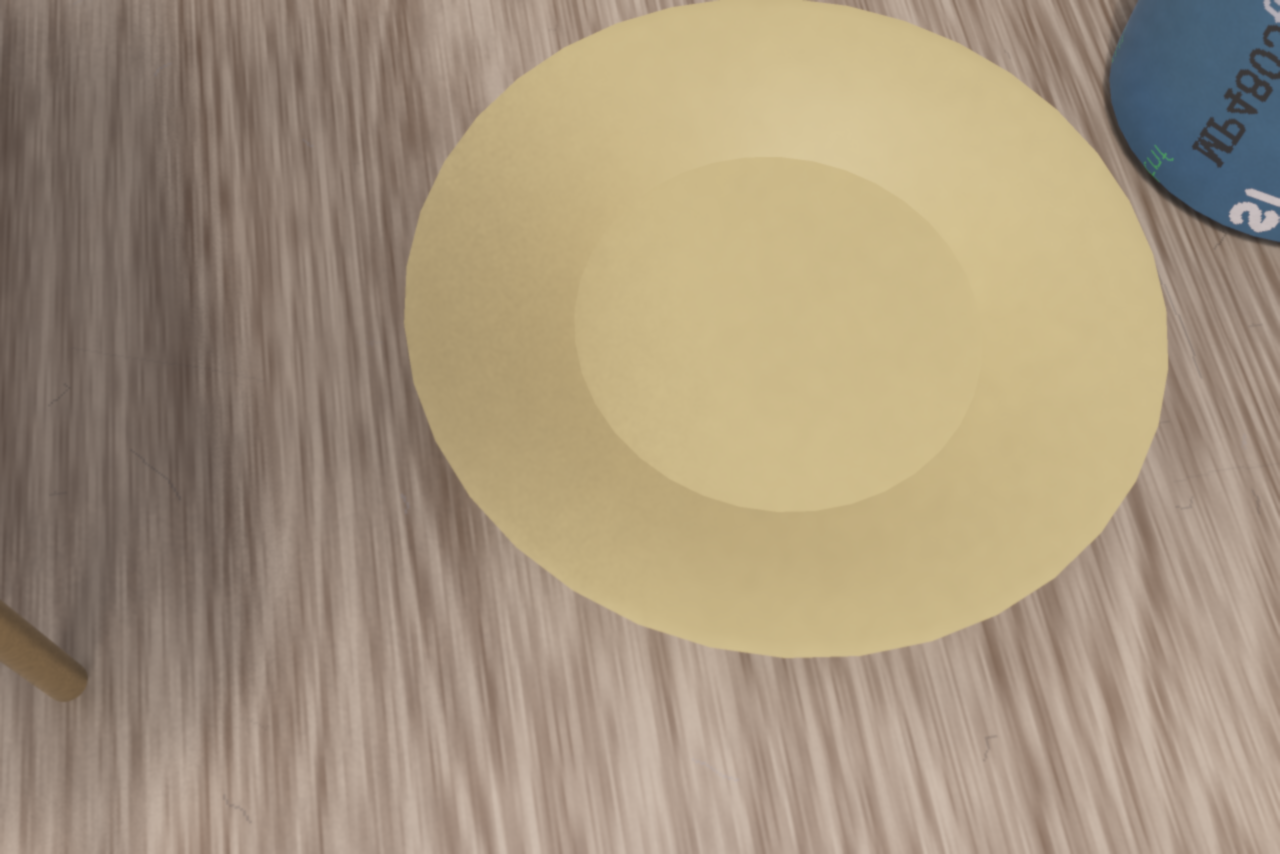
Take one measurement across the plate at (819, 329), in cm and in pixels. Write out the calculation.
Physical size ≈ 15.4 cm
Edge pixels: (405, 329), (1166, 329)
Size in the image = 1166 - 405 = 761 px
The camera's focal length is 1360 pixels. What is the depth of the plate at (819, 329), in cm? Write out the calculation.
Distance from the camera = focal length · physical size / size in the image = 1360 · 15.4 / 761 = 27.5 cm
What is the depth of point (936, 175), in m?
0.304
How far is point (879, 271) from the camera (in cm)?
29.8
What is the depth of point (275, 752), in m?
0.253
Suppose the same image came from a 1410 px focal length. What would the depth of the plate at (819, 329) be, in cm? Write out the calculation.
Distance from the camera = focal length · physical size / size in the image = 1410 · 15.4 / 761 = 28.5 cm
